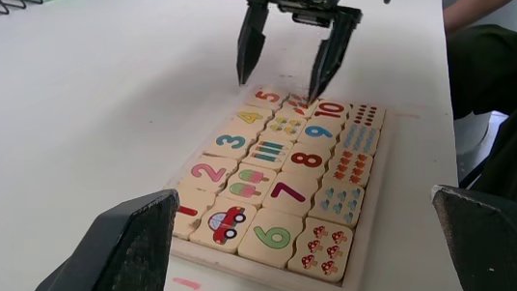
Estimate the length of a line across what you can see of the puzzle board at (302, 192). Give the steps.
Real span ≈ 12.7 cm
Edge pixels: (186, 163), (374, 211)
Apparent span = √((374 − 186)² + (211 − 163)²) = 194 px
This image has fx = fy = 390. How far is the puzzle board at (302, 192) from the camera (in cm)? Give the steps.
Distance = focal length × real span / apparent span = 390 × 12.7 / 194 = 25.5 cm
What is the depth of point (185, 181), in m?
0.247
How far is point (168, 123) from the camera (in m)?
0.307
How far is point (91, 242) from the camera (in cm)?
6.6
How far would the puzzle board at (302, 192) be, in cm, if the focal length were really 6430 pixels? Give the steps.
Distance = focal length × real span / apparent span = 6430 × 12.7 / 194 = 420.9 cm
